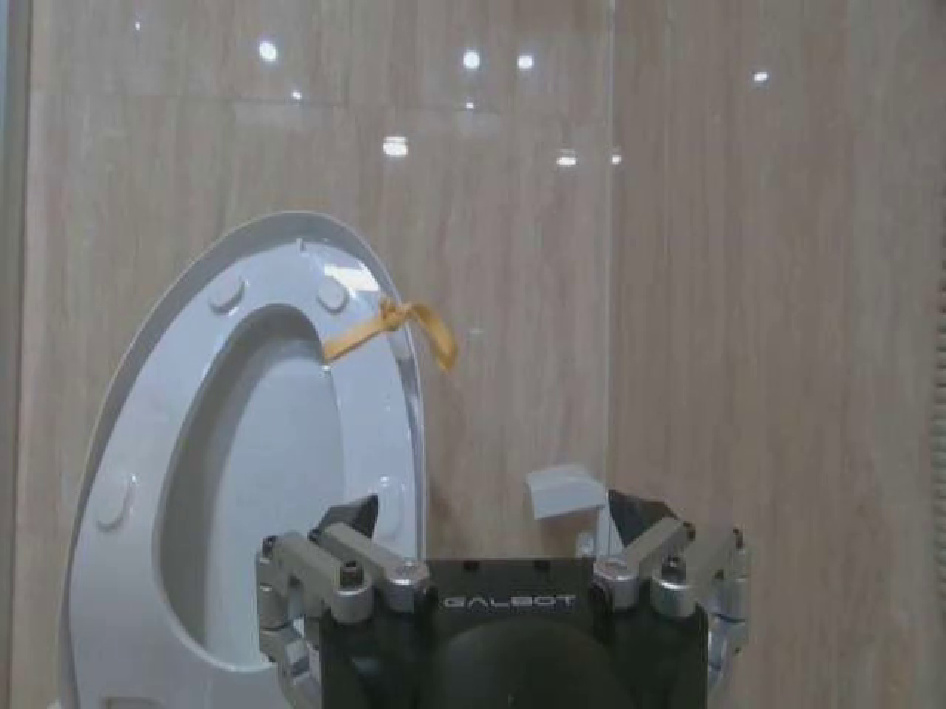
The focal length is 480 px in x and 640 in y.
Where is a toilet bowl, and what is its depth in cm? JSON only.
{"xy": [228, 439], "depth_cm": 58.3}
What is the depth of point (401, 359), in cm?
55.8
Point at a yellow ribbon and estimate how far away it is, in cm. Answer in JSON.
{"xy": [392, 316], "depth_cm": 56.2}
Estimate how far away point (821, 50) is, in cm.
32.6
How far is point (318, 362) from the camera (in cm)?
60.2
